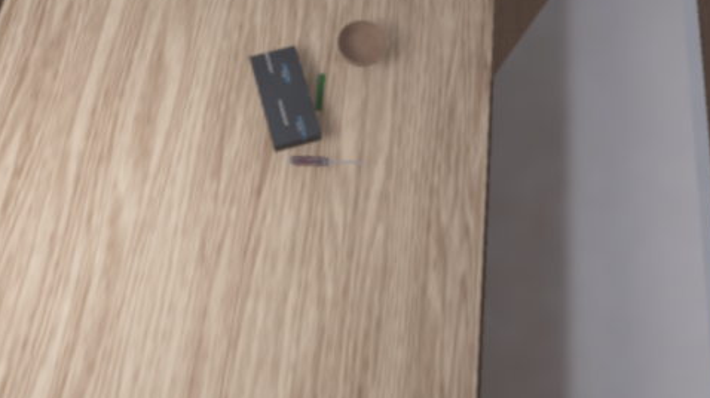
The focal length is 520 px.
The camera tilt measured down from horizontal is 77 degrees.
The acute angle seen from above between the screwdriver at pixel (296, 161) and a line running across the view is 1 degree.
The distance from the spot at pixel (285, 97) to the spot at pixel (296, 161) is 0.110 metres.
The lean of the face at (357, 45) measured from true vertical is 90 degrees.
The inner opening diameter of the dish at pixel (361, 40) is 0.084 metres.
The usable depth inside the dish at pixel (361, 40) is 0.026 metres.
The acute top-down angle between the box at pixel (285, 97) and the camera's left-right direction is 73 degrees.
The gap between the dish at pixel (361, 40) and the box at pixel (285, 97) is 0.071 metres.
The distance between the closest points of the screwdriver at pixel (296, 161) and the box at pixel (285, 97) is 0.016 metres.
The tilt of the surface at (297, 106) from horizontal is 0 degrees.
